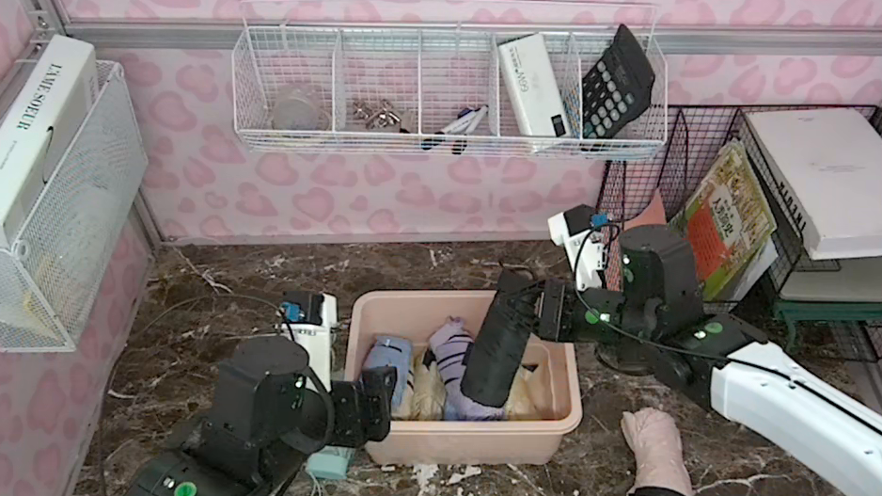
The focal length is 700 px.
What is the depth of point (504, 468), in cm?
95.9
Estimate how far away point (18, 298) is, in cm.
75.4
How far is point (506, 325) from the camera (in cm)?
79.6
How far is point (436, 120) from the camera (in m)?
1.02
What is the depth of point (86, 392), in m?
1.07
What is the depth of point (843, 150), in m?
1.01
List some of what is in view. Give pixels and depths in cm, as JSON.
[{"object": "black calculator", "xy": [611, 92], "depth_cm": 93.9}, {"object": "white wire side basket", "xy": [30, 255], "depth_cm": 70.9}, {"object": "white long box", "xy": [10, 178], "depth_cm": 68.7}, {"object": "green tray", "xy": [811, 292], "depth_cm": 94.1}, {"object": "white paper stack", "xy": [843, 188], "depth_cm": 95.3}, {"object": "small white box", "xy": [531, 85], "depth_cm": 93.1}]
